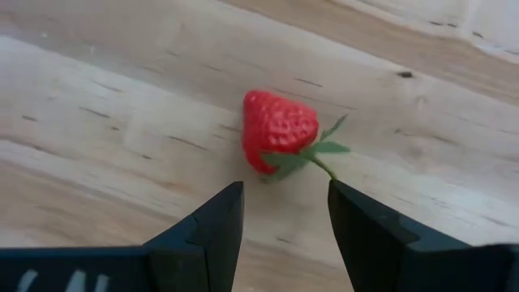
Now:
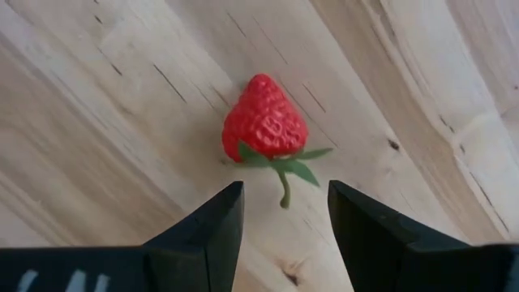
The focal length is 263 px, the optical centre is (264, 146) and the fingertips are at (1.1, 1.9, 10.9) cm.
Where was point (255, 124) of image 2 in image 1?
[264, 134]
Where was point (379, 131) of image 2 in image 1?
[383, 72]
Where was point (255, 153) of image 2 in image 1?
[280, 157]
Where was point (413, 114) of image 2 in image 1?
[404, 37]
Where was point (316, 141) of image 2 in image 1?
[329, 115]
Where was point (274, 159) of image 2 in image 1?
[301, 152]
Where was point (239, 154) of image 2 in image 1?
[268, 165]
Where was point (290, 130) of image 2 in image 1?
[297, 121]
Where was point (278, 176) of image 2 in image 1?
[314, 164]
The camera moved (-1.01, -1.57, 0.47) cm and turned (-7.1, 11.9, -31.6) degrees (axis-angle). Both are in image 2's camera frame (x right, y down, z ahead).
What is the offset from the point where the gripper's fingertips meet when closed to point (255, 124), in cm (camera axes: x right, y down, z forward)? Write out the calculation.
Same point in image 1: (264, 134)
Lens distortion: small
Without the rotation = (264, 134) rotated by (7.1, -11.9, 31.6) degrees = (227, 89)
Parallax in y = 89 − 124 = -35 px
Pixels from centre = 89 − 146 = -57 px
Depth = (focal length × move down − pixels from centre × move ahead) / parallax = (263 × (-1.57) − (-57) × 0.47) / (-35) = (-412.91 − (-26.79)) / (-35) = -386.12 / (-35) = 11.0 cm
Right of the camera = (x − centre x) × depth / focal length = (255 − 264) × 11.0 / 263 = -0.4 cm
Down from the camera = (y − centre y) × depth / focal length = (124 − 146) × 11.0 / 263 = -0.9 cm
Offset = (right, down, depth) − fingertips = (-0.4, -0.9, 11.0) − (1.1, 1.9, 10.9) = (-1.5, -2.8, 0.1) cm
Between the fingers? no
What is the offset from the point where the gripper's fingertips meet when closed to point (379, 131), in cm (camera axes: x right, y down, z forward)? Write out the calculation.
Same point in image 1: (383, 72)
Lens distortion: small
Without the rotation = (383, 72) rotated by (7.1, -11.9, 31.6) degrees = (354, 101)
Parallax in y = 101 − 131 = -30 px
Pixels from centre = 101 − 146 = -45 px
Depth = (focal length × move down − pixels from centre × move ahead) / parallax = (263 × (-1.57) − (-45) × 0.47) / (-30) = (-412.91 − (-21.15)) / (-30) = -391.76 / (-30) = 13.1 cm
Right of the camera = (x − centre x) × depth / focal length = (379 − 264) × 13.1 / 263 = 5.7 cm
Down from the camera = (y − centre y) × depth / focal length = (131 − 146) × 13.1 / 263 = -0.7 cm
Offset = (right, down, depth) − fingertips = (5.7, -0.7, 13.1) − (1.1, 1.9, 10.9) = (4.6, -2.6, 2.2) cm
Between the fingers? no
